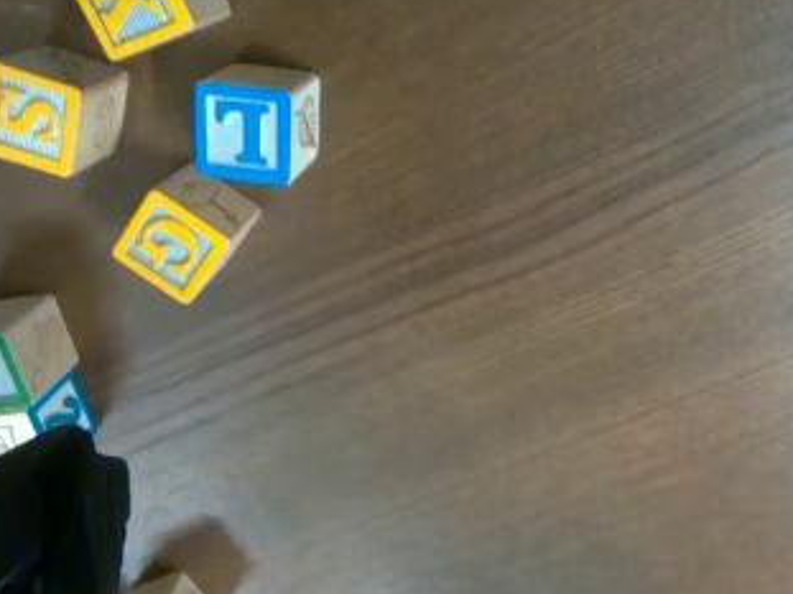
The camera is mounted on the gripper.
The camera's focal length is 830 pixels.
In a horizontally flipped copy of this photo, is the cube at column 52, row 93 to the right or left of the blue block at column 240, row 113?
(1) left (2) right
2
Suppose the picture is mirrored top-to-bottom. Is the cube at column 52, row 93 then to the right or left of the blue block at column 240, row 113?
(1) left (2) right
1
